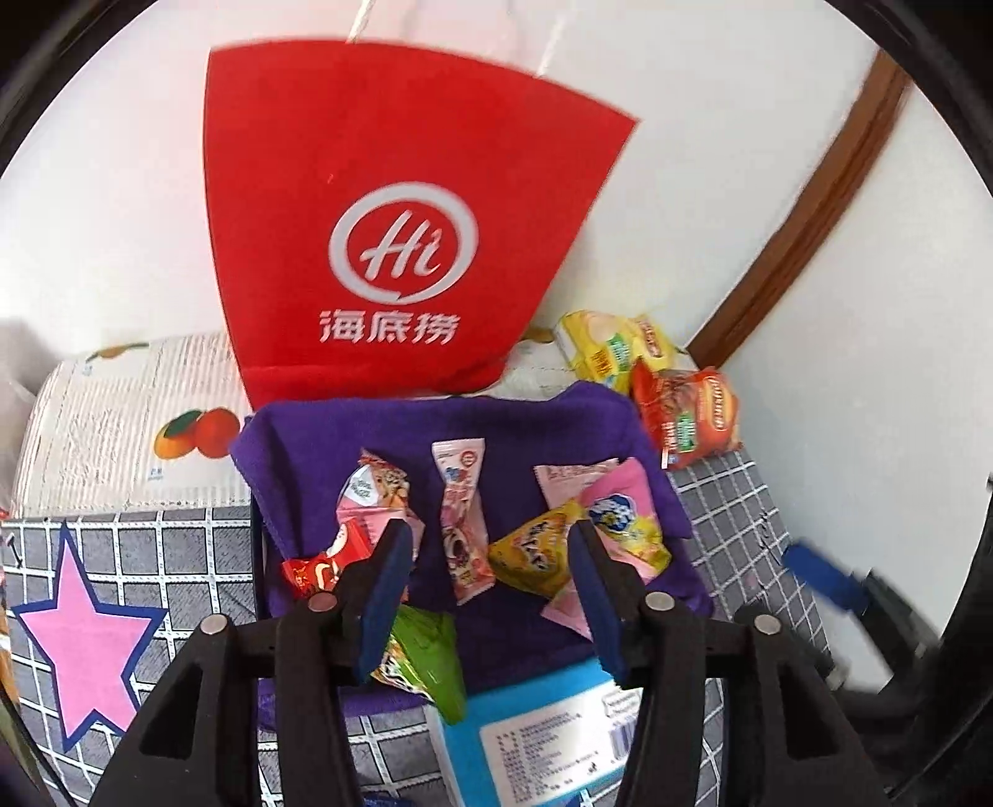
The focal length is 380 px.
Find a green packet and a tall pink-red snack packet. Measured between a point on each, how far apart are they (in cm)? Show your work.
Green packet: pixel (419, 660), depth ≈ 15.4 cm
Tall pink-red snack packet: pixel (457, 458), depth ≈ 29.0 cm
Difference in the image plane ≈ 8.7 cm
Depth difference = 29.0 - 15.4 = 13.6 cm
Distance = √(difference in the image plane² + depth difference²) = √(8.7² + 13.6²) = 16.1 cm
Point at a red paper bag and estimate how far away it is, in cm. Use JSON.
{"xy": [398, 203], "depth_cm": 16.8}
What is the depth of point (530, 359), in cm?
41.5
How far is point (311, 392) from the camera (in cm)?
27.4
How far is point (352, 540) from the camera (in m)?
0.203
